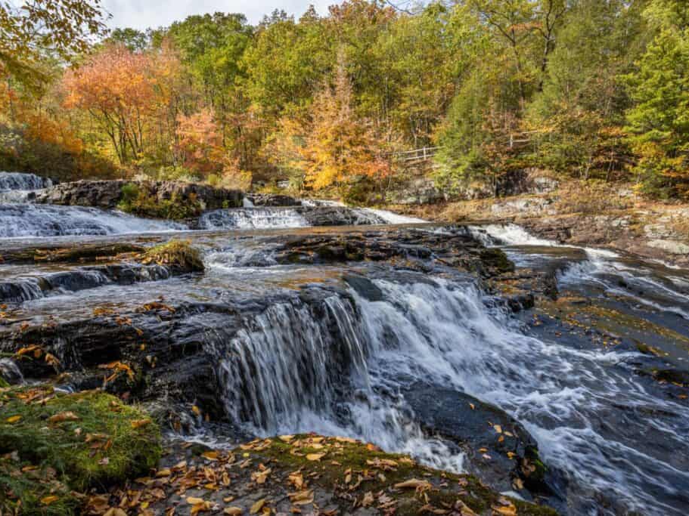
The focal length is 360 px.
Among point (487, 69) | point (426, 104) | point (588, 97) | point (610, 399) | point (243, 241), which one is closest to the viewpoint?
point (610, 399)

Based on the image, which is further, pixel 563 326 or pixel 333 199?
pixel 333 199

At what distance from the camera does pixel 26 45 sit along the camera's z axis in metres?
6.62

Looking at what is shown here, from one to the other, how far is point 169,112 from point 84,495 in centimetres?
3520

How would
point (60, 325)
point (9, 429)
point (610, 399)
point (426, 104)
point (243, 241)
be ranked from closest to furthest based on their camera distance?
point (9, 429)
point (60, 325)
point (610, 399)
point (243, 241)
point (426, 104)

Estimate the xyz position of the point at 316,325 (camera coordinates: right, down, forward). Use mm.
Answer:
(-394, 939, 4997)

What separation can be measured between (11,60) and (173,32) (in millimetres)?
39749

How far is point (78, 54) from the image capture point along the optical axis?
24.1 ft

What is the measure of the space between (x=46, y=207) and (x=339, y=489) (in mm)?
14444

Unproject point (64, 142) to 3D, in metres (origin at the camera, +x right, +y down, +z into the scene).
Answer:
(-16.79, -6.93, 21.17)

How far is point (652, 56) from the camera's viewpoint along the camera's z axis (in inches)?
636

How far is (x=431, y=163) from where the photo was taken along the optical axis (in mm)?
25996

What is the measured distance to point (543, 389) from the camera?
17.4 ft

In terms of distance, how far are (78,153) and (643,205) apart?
1187 inches

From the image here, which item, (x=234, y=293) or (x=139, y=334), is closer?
(x=139, y=334)

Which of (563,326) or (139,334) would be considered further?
(563,326)

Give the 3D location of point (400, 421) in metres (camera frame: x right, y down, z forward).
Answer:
(0.66, 1.94, 4.26)

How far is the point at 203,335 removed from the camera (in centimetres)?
391

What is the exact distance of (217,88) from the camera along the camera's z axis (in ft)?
115

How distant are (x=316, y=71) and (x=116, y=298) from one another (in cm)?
2945

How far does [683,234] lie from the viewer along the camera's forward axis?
1335cm

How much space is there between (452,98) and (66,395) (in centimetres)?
3006

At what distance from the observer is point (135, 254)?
734 centimetres
